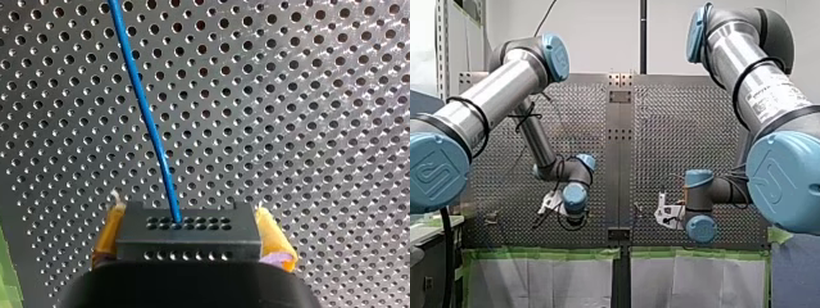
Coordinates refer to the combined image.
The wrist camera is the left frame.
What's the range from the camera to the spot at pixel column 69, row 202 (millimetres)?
The camera is 416 millimetres from the spot at pixel column 69, row 202.

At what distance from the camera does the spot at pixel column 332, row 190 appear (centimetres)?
It's 41 centimetres away.

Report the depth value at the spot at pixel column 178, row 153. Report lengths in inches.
About 15 inches from the camera.

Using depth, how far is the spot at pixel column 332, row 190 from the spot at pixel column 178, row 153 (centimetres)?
Around 17 centimetres, point to point.

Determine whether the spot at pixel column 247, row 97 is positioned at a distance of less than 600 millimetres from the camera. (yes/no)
yes

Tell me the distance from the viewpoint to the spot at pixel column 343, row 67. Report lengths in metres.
0.35 metres.

